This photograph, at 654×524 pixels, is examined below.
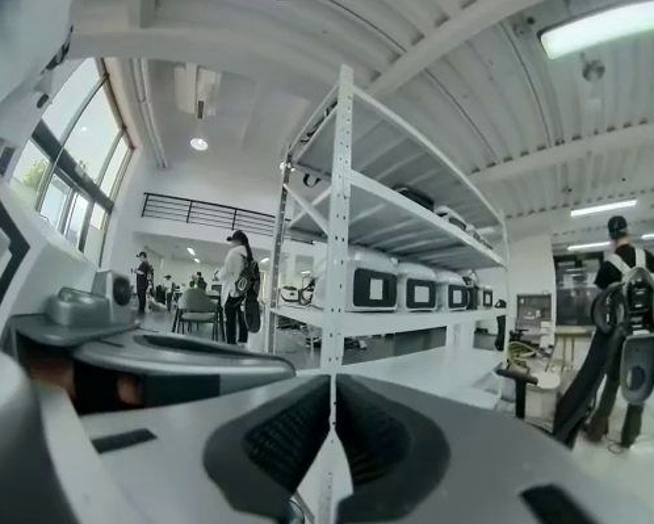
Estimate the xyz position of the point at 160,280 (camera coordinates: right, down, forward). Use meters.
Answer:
(-5.635, 0.554, 5.638)

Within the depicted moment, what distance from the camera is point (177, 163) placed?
5319 millimetres

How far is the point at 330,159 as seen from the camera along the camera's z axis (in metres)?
1.073

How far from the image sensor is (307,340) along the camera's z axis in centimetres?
321.3

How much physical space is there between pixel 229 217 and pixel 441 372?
6432 millimetres

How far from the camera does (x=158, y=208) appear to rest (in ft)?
16.362

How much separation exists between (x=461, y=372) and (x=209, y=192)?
7058 mm

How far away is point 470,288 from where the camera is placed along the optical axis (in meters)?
1.219

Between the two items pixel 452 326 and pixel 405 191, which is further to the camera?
pixel 452 326

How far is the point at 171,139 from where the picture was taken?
447.0 cm

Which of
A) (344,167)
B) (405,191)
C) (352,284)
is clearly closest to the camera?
(344,167)

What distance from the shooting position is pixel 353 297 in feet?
2.291

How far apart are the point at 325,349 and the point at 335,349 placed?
0.086 feet

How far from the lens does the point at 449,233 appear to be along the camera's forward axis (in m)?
0.846

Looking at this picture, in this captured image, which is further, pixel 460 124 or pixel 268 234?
pixel 268 234

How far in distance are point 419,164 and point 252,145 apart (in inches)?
215.94

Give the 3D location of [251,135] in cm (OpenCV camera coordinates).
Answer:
(-201.2, -335.1, 466.1)

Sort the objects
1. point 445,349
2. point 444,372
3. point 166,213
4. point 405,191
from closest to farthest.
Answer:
point 405,191, point 444,372, point 445,349, point 166,213

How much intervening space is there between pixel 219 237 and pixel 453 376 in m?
6.406

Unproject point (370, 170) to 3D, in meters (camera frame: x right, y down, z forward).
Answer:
(0.265, -0.567, 1.146)

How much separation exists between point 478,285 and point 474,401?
107.9 centimetres

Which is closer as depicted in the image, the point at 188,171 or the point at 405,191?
the point at 405,191

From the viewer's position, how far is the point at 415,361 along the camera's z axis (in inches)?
49.41
